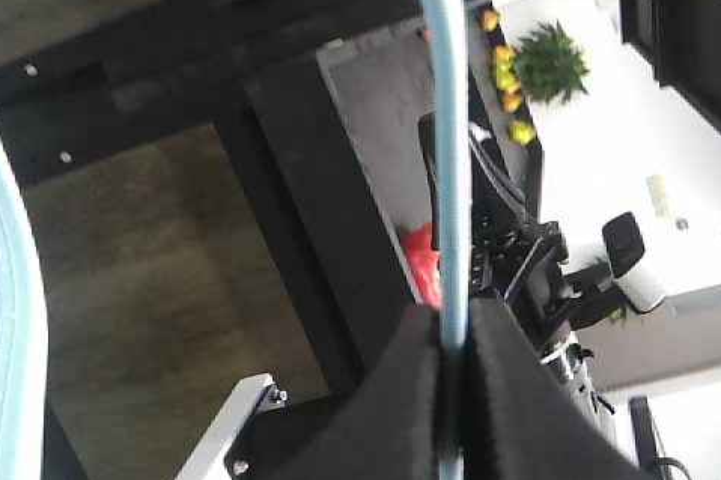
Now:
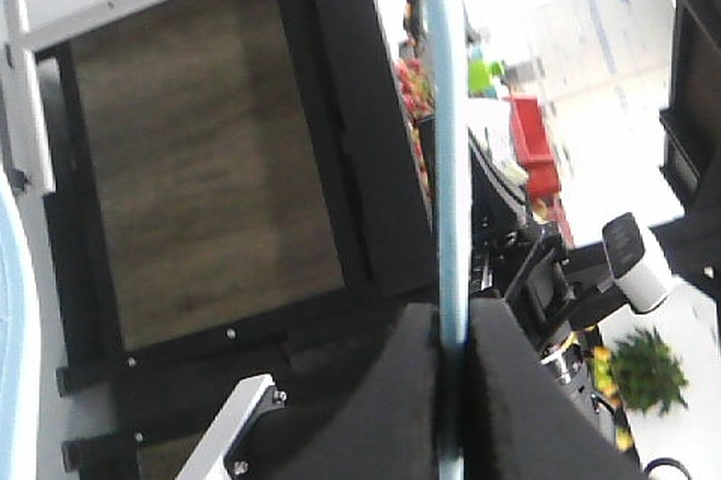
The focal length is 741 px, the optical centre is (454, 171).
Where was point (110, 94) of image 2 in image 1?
out of view
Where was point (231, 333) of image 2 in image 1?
[24, 70]
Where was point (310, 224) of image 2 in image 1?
out of view
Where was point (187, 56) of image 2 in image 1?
out of view
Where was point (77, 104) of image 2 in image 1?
out of view
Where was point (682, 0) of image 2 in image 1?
out of view
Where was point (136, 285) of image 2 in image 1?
out of view
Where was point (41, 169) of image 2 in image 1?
out of view
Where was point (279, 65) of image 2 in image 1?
out of view
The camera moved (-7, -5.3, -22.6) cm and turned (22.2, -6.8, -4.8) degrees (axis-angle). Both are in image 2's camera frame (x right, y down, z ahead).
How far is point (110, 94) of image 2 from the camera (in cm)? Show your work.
In image 1: out of view, so can't triangulate
Depth ~ 136.2 cm
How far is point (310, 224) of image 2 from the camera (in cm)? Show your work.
In image 1: out of view, so can't triangulate
Depth ~ 124.6 cm
